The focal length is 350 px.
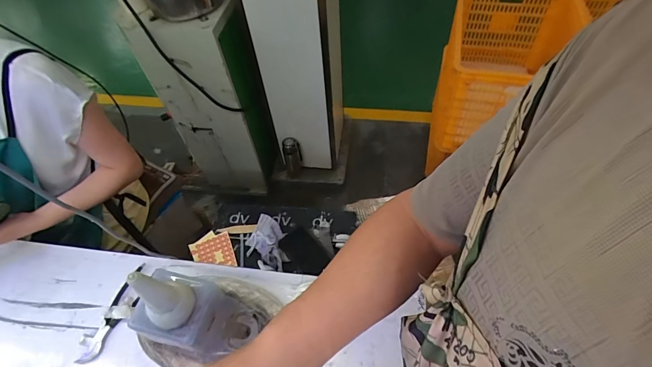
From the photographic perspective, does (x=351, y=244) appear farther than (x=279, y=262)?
No

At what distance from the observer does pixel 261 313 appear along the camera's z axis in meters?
0.665

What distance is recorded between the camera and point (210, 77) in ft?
3.986

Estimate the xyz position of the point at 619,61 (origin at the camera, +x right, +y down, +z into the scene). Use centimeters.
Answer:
(17.0, -7.1, 20.6)

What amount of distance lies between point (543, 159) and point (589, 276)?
0.084 meters

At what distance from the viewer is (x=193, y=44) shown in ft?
3.748

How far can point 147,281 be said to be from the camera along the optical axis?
1.538ft

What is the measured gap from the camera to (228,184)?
67.56 inches

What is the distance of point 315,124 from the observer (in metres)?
1.621

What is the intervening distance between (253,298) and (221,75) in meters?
0.813

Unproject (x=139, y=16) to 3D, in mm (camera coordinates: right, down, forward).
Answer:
(-612, -546, 1161)

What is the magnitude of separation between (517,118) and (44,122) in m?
0.889

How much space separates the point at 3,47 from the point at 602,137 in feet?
3.203

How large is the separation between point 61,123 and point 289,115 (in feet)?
2.753

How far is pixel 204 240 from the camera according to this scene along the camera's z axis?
2.927ft

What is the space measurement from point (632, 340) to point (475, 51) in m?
1.621

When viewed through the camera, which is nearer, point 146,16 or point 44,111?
point 44,111

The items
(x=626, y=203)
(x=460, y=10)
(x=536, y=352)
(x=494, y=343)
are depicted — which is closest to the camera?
(x=626, y=203)

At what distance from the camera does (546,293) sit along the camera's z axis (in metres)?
0.194

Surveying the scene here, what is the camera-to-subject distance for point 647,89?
0.615ft

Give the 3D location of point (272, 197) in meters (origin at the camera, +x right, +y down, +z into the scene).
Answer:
(-0.266, 0.070, 1.752)

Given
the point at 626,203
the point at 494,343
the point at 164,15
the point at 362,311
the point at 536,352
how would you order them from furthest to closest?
1. the point at 164,15
2. the point at 362,311
3. the point at 494,343
4. the point at 536,352
5. the point at 626,203

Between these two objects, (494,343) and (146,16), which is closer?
(494,343)
